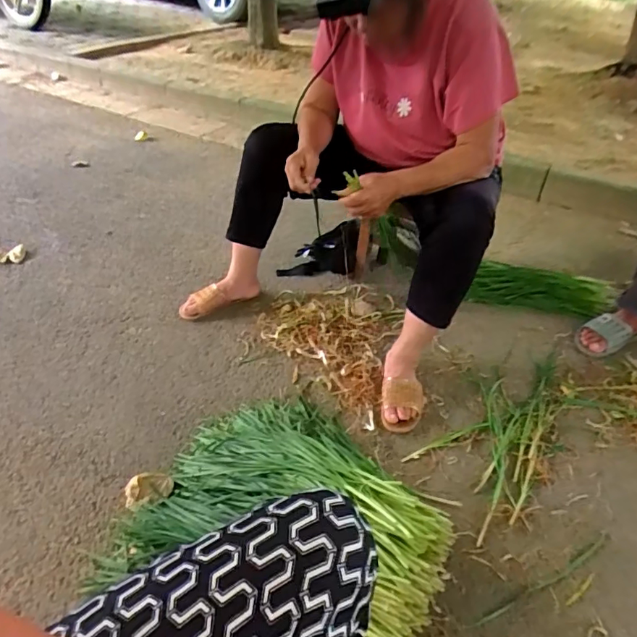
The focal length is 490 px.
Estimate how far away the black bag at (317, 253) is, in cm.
141.5
